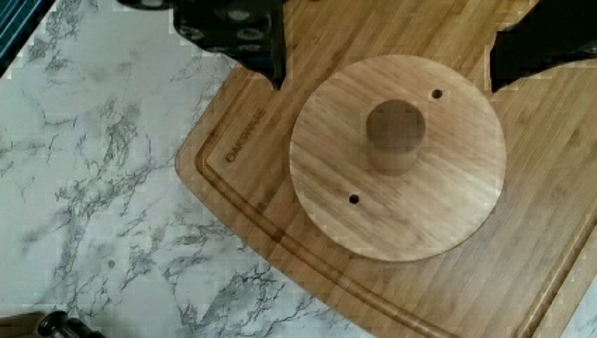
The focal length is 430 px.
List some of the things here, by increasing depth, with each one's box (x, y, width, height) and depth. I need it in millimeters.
round wooden lid: [290, 55, 215, 207]; 235 mm
wooden cutting board: [176, 0, 421, 337]; 289 mm
black plastic part: [0, 0, 54, 76]; 421 mm

